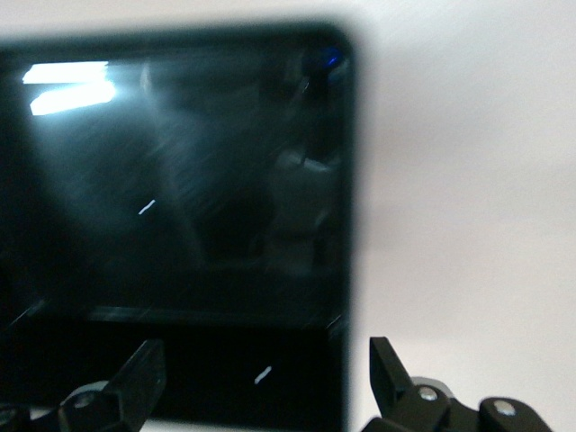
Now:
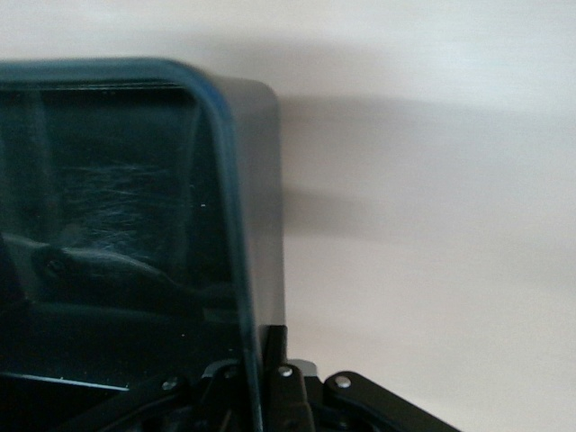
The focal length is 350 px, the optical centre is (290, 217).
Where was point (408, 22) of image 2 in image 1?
out of view
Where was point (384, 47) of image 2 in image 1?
out of view
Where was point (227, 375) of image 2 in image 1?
on the gripper
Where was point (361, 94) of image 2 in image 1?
out of view
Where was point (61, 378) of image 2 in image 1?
out of view
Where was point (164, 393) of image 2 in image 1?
on the gripper
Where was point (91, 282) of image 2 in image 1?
out of view
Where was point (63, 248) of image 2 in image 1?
out of view
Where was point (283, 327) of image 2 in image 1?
on the gripper
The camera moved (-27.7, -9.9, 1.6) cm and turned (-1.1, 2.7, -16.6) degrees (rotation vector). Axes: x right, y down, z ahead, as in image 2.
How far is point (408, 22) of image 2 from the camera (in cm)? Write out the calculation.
In image 1: out of view, so can't triangulate
Depth by eye ≈ 20.6 cm
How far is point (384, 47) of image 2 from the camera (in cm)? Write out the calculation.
In image 1: out of view, so can't triangulate
Depth by eye ≈ 21.4 cm
